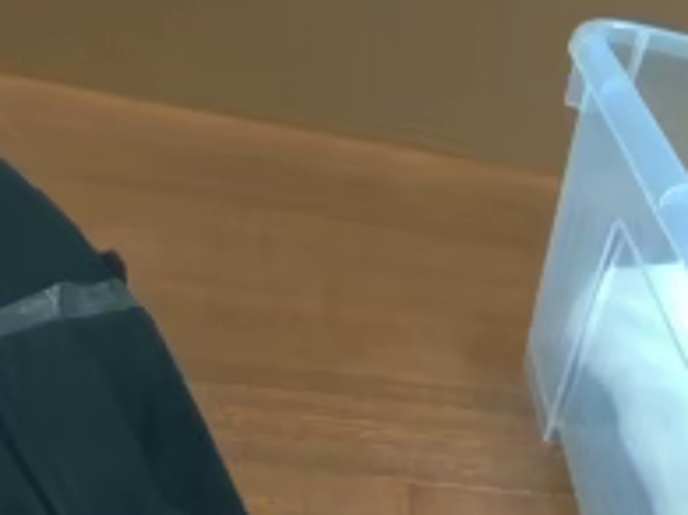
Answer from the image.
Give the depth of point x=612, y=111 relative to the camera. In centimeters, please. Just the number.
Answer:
35.6
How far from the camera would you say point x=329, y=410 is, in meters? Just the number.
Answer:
0.414
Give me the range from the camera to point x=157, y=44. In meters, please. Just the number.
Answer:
0.600
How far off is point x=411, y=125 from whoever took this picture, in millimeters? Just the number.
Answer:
624
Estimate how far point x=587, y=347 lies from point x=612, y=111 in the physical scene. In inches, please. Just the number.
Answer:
3.1
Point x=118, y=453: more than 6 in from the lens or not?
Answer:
Yes.
